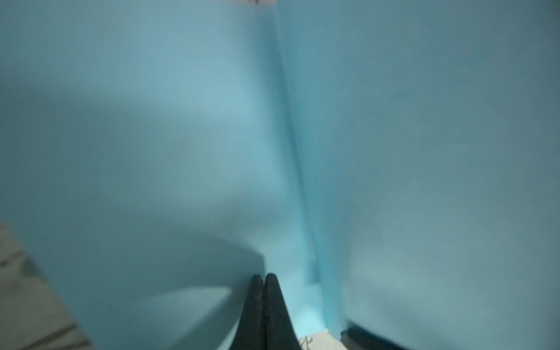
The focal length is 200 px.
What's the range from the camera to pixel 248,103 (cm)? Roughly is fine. 7
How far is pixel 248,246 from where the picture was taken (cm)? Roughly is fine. 9
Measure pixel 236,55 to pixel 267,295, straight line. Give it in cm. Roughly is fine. 8
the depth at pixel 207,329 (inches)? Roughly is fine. 3
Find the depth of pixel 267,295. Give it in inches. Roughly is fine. 3
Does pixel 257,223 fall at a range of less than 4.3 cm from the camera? No.
